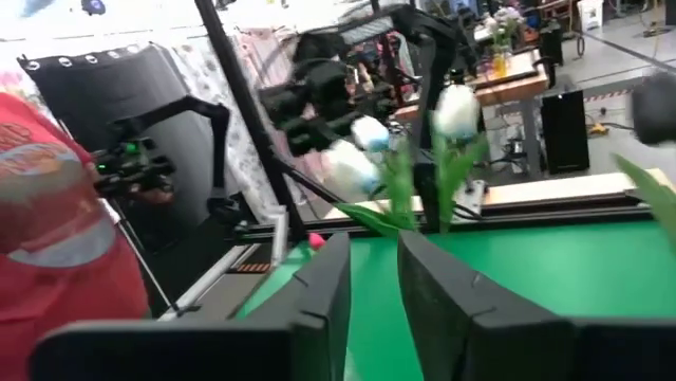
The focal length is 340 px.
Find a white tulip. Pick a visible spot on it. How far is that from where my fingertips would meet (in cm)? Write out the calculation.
Where the fingertips would meet: pixel (369, 246), depth ~ 10.9 cm
White tulip: pixel (458, 107), depth ~ 30.2 cm
Ahead = object depth - fingertip depth = 30.2 - 10.9 = 19.3 cm
Right of the fingertips ~ 9.8 cm
Down from the fingertips ~ -9.0 cm
Distance = sqrt(ahead**2 + right**2 + down**2) = sqrt(19.3**2 + 9.8**2 + (-9.0)**2) = 23.4 cm
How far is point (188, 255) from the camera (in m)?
2.527
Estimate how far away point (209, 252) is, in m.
2.685
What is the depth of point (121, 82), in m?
2.223
